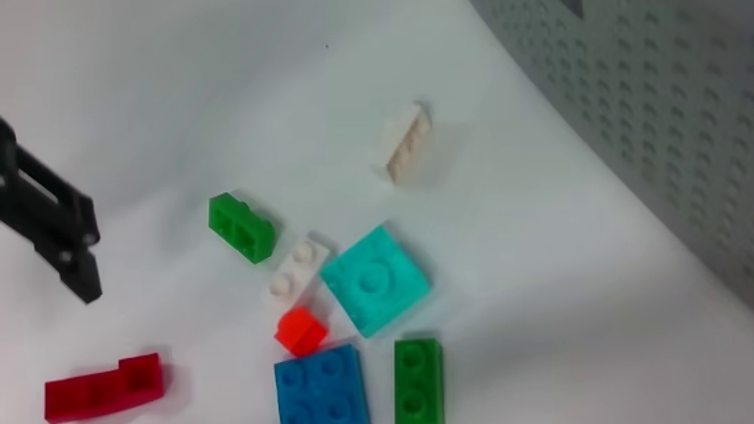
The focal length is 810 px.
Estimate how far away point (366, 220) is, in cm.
33.7
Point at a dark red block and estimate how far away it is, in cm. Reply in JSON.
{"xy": [104, 388], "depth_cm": 32.6}
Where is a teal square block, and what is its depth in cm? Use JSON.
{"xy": [379, 280], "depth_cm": 31.2}
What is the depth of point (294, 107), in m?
0.379
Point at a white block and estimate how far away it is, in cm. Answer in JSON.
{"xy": [300, 267], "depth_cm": 32.5}
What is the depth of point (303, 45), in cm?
39.6
